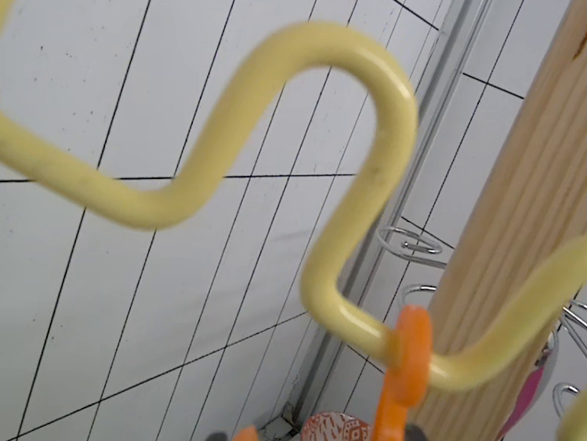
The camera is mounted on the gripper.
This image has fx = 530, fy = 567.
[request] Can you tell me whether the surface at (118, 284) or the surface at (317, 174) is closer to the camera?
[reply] the surface at (118, 284)
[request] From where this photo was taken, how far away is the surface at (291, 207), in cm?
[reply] roughly 46.4 cm
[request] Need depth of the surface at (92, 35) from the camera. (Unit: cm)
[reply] roughly 23.8 cm
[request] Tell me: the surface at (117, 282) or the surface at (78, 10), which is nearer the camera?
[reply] the surface at (78, 10)
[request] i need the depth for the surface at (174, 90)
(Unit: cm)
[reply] roughly 29.4 cm
